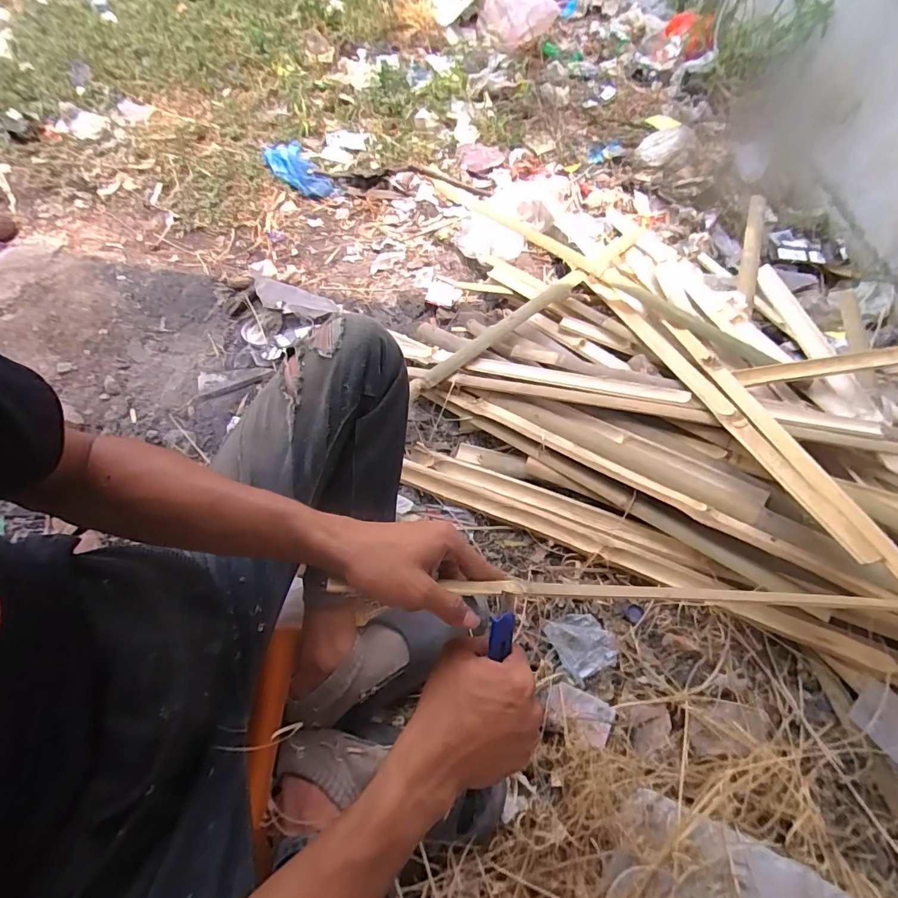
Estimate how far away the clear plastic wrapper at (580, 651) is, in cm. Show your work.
Edge pixels: (568, 614), (597, 673)
Real size ≈ 10.2 cm
Apparent size = √((597 - 568)² + (673 - 614)²) = 66 px
Focal length ≈ 460 px
Distance from the camera = focal length · real size / apparent size = 460 · 10.2 / 66 = 71.1 cm
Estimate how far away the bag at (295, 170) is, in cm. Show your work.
Edge pixels: (272, 145), (321, 198)
Real size ≈ 20.5 cm
Apparent size = √((321 - 272)² + (198 - 145)²) = 72 px
Distance from the camera = focal length · real size / apparent size = 460 · 20.5 / 72 = 131.0 cm
